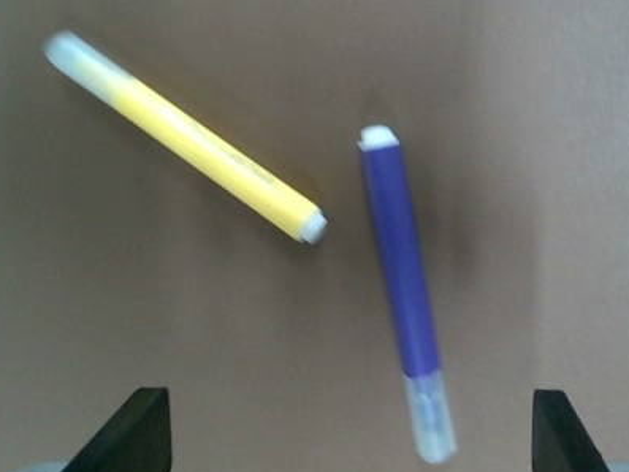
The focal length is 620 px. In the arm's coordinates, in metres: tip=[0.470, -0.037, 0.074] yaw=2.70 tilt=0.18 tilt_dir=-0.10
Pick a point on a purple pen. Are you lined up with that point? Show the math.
Purple pen: at (401, 279)
Spot straight below the gripper: (398, 303)
Gap right in the picture: about 0.001 m
Gap up in the picture: about 0.009 m
Picture right, in the arm's axes = (cos(yaw), sin(yaw)) = (cos(2.70), sin(2.70)) = (-0.904, 0.427)
Picture up, in the arm's axes = (-sin(yaw), cos(yaw)) = (-0.427, -0.904)
Move = gap right * picture right + gap up * picture up = 0.001 * (-0.904, 0.427) + 0.009 * (-0.427, -0.904) = (-0.005, -0.008) m
Target = tip + move = (0.470, -0.037) + (-0.005, -0.008) = (0.465, -0.045) m
Distance to move = sqrt((-0.005)^2 + (-0.008)^2) = 0.009 m
Lined up (within 0.02 m)? 0.009 < 0.02, so yes
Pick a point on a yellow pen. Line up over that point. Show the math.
Yellow pen: at (186, 137)
Spot straight below the gripper: (398, 303)
Gap right in the picture: about -0.084 m
Gap up in the picture: about 0.065 m
Picture right, in the arm's axes = (cos(yaw), sin(yaw)) = (cos(2.70), sin(2.70)) = (-0.904, 0.427)
Picture up, in the arm's axes = (-sin(yaw), cos(yaw)) = (-0.427, -0.904)
Move = gap right * picture right + gap up * picture up = -0.084 * (-0.904, 0.427) + 0.065 * (-0.427, -0.904) = (0.048, -0.095) m
Target = tip + move = (0.470, -0.037) + (0.048, -0.095) = (0.518, -0.132) m
Distance to move = sqrt(0.048^2 + (-0.095)^2) = 0.106 m
Lined up before moving (within 0.02 m)? 0.106 >= 0.02, so no
